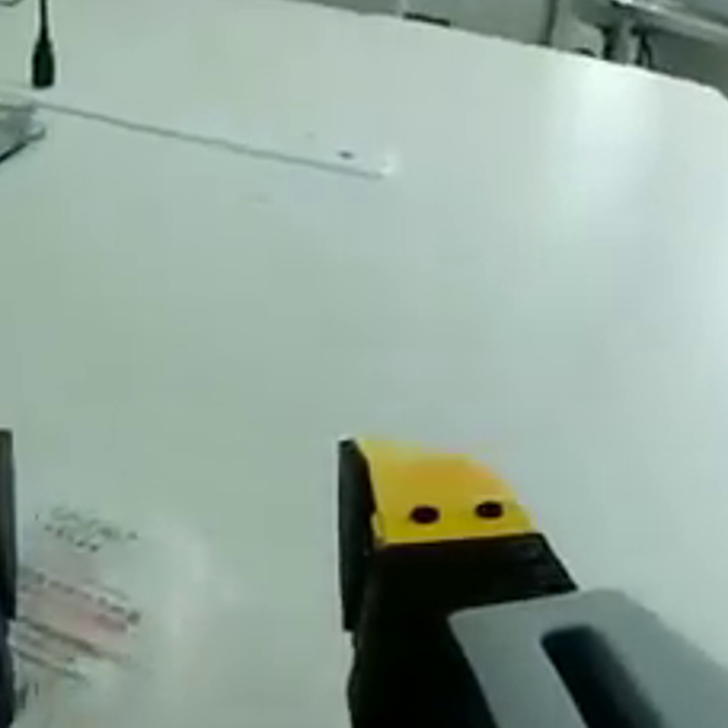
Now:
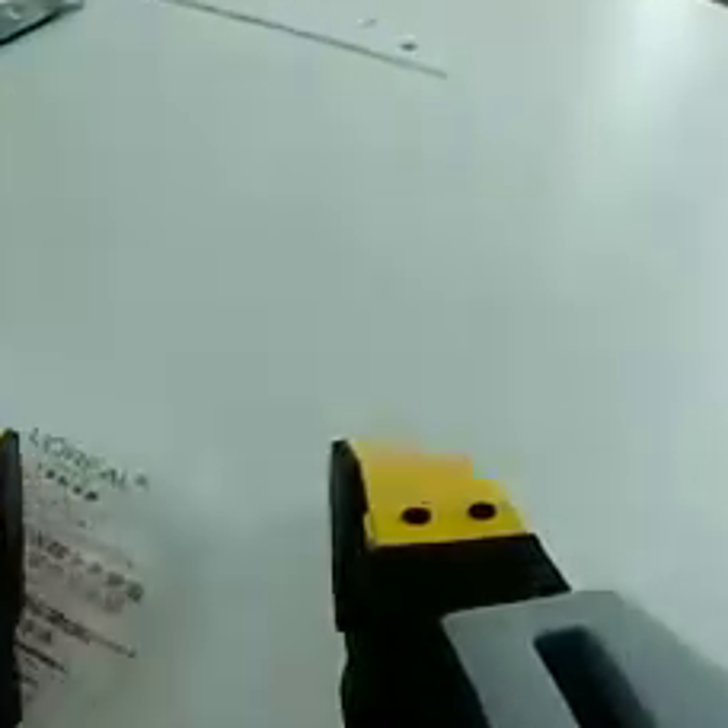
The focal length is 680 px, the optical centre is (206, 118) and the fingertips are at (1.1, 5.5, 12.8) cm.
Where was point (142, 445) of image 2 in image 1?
[139, 508]
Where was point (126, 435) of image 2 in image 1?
[124, 500]
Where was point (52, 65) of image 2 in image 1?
[26, 191]
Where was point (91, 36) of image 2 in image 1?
[57, 163]
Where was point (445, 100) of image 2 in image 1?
[401, 201]
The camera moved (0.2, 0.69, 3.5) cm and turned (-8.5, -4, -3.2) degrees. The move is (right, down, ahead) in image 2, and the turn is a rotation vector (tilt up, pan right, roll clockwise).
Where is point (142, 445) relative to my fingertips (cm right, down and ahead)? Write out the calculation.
In image 1: (139, 508)
Lens distortion: too large to triangulate
Depth ≈ 13.9 cm
Right of the camera ≈ -1.4 cm
Down from the camera ≈ 7.3 cm
Offset = (right, down, depth) − fingertips = (-1.4, 7.3, 13.9) − (1.1, 5.5, 12.8) = (-2.5, 1.8, 1.1) cm
Between the fingers? maybe
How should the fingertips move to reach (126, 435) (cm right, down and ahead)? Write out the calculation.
In image 1: (124, 500)
Lens distortion: too large to triangulate
Depth ≈ 14.1 cm
Right of the camera ≈ -1.8 cm
Down from the camera ≈ 7.2 cm
Offset = (right, down, depth) − fingertips = (-1.8, 7.2, 14.1) − (1.1, 5.5, 12.8) = (-2.9, 1.7, 1.3) cm
Between the fingers? maybe
